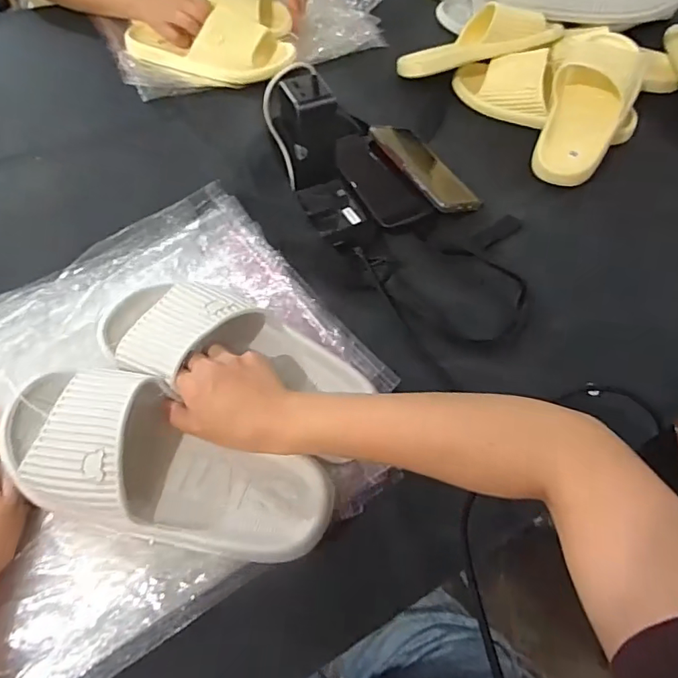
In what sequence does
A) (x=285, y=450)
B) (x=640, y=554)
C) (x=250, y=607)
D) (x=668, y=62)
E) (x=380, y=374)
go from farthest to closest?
(x=668, y=62) > (x=250, y=607) > (x=380, y=374) > (x=285, y=450) > (x=640, y=554)

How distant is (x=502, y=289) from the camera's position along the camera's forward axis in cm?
54.7

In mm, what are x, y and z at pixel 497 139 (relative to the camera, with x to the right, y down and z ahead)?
(224, -284, 678)

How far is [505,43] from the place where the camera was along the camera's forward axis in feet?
2.295

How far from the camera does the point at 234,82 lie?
2.317ft

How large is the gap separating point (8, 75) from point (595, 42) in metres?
0.829

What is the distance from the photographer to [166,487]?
427 mm

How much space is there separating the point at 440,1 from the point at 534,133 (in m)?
0.379

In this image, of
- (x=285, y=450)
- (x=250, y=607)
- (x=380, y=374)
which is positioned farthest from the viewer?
(x=250, y=607)

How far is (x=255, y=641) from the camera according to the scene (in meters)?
0.610

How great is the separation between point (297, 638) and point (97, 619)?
11.03 inches

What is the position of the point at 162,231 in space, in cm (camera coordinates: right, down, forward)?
(-18.2, -11.4, 53.1)

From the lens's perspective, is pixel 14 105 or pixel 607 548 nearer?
pixel 607 548

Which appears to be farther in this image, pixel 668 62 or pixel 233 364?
pixel 668 62

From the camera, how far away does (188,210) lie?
21.15 inches

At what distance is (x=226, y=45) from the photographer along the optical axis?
0.691 m

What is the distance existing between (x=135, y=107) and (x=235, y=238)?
0.300 metres

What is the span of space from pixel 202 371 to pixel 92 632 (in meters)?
0.200

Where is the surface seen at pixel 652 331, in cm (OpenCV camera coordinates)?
(30.5, -0.8, 47.2)

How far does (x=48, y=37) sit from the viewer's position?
0.755 metres

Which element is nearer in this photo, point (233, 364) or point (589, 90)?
point (233, 364)

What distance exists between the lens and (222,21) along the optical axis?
70.0cm

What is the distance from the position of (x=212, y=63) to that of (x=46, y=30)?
286 millimetres
